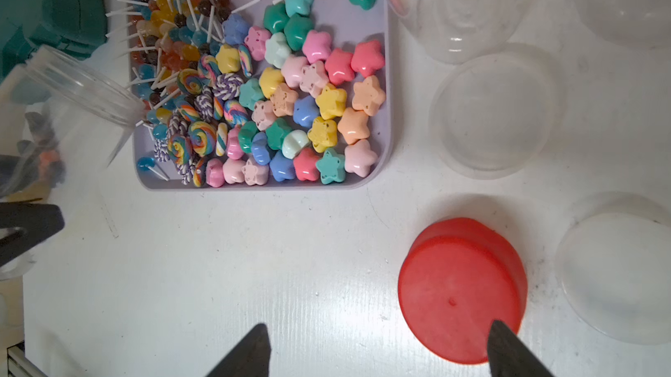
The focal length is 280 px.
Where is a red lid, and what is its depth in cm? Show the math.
Pixel: (453, 283)
Edge pixels: (414, 334), (510, 243)
Size in the image = sqrt((510 - 414)**2 + (334 - 243)**2) = 132 px
Physical size ~ 7.2 cm
Depth = focal length * physical size / size in the image = 280 * 7.2 / 132 = 15.3 cm
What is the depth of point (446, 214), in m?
0.176
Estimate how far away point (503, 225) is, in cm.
16.3
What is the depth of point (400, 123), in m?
0.187
